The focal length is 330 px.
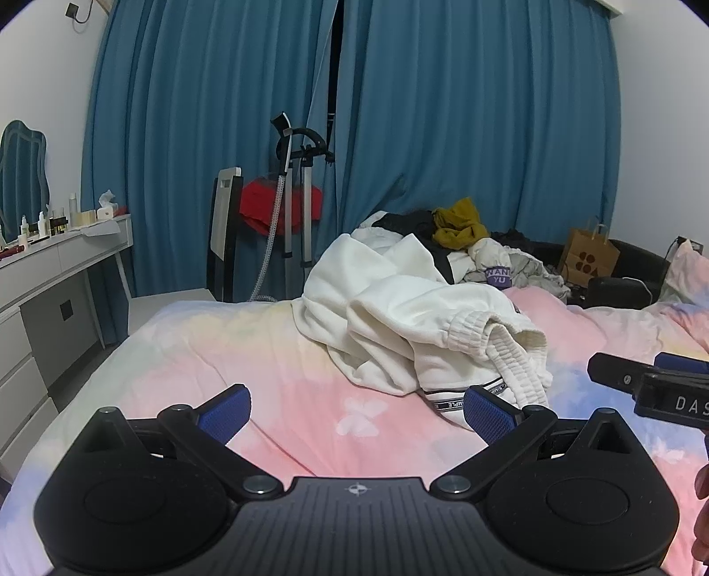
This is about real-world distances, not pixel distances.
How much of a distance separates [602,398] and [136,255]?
207.4 cm

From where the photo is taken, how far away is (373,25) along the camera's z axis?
3.983ft

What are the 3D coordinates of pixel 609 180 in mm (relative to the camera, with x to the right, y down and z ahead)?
(1652, -834, 1572)

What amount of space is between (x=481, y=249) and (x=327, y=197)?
792 millimetres

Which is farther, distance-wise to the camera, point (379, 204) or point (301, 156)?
point (379, 204)

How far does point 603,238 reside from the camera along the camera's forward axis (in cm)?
143.7

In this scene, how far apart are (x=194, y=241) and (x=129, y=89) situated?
3.403ft

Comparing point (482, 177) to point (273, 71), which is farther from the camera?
point (482, 177)

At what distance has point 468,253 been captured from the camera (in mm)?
1272

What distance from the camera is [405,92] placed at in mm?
1386

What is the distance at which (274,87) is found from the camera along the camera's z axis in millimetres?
1337

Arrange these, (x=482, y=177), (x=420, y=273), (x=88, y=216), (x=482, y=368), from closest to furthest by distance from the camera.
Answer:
(x=482, y=368)
(x=420, y=273)
(x=88, y=216)
(x=482, y=177)

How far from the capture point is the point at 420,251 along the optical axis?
23.69 inches

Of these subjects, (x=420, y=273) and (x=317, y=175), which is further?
(x=317, y=175)

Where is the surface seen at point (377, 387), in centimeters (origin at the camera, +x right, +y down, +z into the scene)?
(2.9, 11.2, 45.5)

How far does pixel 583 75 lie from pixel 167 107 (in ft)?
8.051

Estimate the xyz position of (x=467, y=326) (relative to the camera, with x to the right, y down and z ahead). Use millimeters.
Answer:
(134, 23, 384)

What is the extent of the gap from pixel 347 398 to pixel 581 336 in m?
0.516

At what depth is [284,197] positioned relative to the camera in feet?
4.767

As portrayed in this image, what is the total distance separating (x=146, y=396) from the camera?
385 mm

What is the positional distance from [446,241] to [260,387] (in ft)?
3.472

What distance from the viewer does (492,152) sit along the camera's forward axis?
5.055 ft

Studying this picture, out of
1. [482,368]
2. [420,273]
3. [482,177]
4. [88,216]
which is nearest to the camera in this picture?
[482,368]
